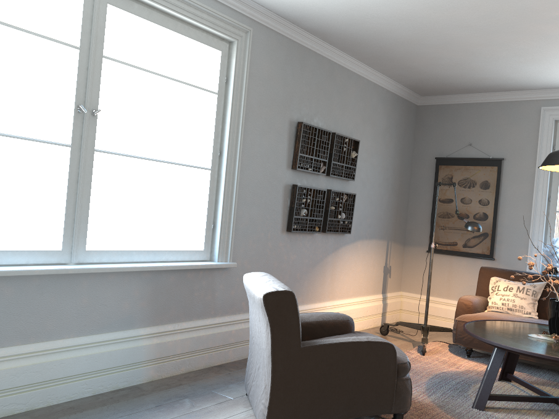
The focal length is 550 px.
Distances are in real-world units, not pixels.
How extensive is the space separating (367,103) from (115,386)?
375cm

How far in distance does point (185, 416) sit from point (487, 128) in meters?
4.72

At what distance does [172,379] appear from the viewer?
369cm

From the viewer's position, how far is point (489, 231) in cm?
605

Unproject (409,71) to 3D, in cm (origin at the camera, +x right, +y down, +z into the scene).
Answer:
(133, -141, 556)

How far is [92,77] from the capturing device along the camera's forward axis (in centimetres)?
323

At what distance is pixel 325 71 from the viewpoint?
5067mm

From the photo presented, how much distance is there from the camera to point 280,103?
4571 mm

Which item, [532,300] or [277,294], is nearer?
[277,294]

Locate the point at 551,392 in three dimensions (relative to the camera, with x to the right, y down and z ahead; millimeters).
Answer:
(2072, 1389, 4102)

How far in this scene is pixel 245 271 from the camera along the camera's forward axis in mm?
4362

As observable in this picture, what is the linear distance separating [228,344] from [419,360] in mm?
1690

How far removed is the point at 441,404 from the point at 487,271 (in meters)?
2.26

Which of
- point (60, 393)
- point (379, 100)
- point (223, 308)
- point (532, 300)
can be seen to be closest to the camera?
point (60, 393)

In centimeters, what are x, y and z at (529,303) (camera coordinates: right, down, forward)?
(232, 87, 500)

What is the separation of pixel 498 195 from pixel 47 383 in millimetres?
4877

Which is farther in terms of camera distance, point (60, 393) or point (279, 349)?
point (60, 393)

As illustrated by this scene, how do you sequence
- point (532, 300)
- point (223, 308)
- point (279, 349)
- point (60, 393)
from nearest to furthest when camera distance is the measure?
1. point (279, 349)
2. point (60, 393)
3. point (223, 308)
4. point (532, 300)

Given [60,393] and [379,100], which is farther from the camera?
[379,100]

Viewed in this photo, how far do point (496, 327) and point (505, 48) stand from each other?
234cm

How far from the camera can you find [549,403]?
3.82 metres

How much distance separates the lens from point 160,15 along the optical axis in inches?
141

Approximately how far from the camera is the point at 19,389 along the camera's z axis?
2932 millimetres
